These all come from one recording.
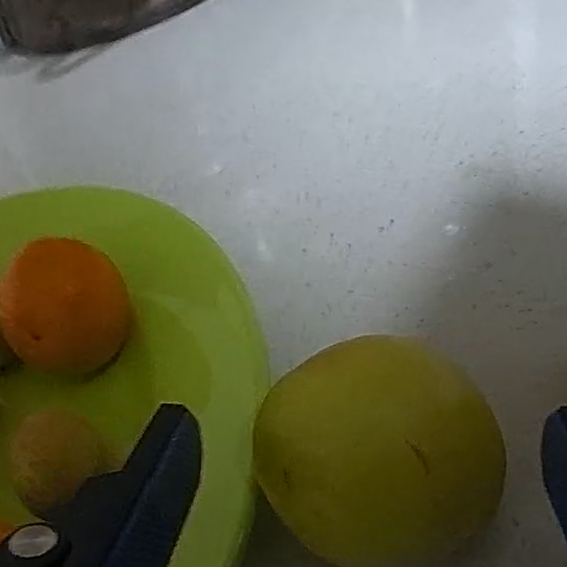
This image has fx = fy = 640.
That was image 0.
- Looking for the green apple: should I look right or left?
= right
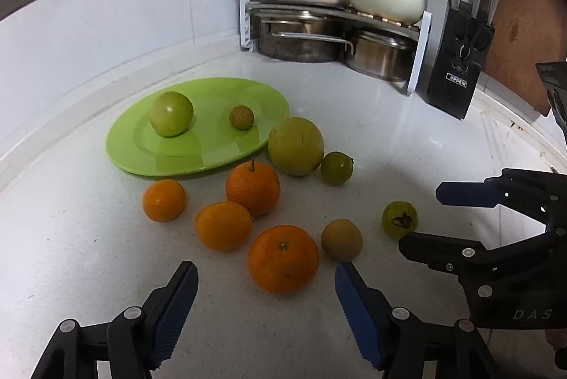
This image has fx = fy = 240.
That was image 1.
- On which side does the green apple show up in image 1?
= left
